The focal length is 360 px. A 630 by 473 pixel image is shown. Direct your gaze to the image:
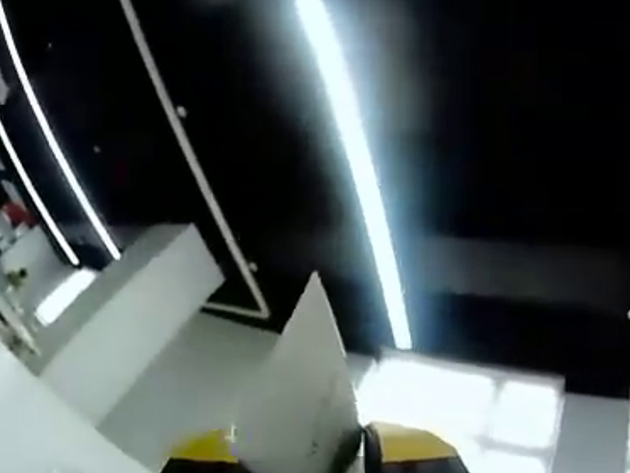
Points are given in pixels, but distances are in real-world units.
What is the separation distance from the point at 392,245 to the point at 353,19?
1413 millimetres

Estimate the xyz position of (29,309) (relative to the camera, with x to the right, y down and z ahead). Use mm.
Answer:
(-4476, 1069, 4213)

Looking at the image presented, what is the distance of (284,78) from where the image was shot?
2249 millimetres

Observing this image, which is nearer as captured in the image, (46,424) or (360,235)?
(46,424)

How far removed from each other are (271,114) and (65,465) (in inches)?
96.01

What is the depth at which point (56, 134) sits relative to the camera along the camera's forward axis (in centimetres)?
386.0

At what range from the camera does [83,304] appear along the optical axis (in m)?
2.802

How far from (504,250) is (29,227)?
6662 mm

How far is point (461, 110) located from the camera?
70.14 inches

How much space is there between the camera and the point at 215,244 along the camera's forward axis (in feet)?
11.810

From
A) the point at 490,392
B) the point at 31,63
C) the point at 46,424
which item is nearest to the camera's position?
the point at 46,424

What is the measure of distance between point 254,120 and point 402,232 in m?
1.360

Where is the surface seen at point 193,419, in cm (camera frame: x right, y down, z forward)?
(-121.8, 181.9, 309.9)

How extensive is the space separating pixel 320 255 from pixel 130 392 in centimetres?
288.5

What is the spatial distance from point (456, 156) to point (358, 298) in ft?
5.434

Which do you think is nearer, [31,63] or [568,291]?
[568,291]

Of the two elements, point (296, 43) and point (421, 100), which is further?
point (296, 43)

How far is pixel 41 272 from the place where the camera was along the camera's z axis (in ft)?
15.164

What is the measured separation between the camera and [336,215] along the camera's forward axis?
273.8cm

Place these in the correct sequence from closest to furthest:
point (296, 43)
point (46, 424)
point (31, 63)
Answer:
1. point (46, 424)
2. point (296, 43)
3. point (31, 63)

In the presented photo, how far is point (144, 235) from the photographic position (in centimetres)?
367.6

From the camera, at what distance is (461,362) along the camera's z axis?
2828mm

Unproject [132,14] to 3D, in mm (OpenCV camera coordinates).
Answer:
(-1443, -1818, 2202)
